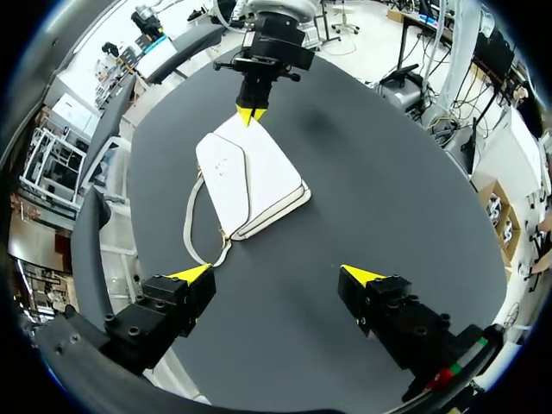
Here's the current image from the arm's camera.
Verify: the strap seen at x=189, y=228 has smaller depth from the camera than the spot at x=342, y=221. (Y/N) N
The spot at x=184, y=120 further away than the spot at x=261, y=242? (Y/N) Y
farther from camera: the spot at x=296, y=284 than the spot at x=157, y=233? (Y/N) N
Find the depth of the spot at x=256, y=294. No need to be exact. about 10in
How far off is the spot at x=248, y=120 from whoever took this picture? No need to be exact. about 11in
How long would a straight line from the strap seen at x=189, y=228 to the spot at x=248, y=120 be? No need to be exact. about 9in
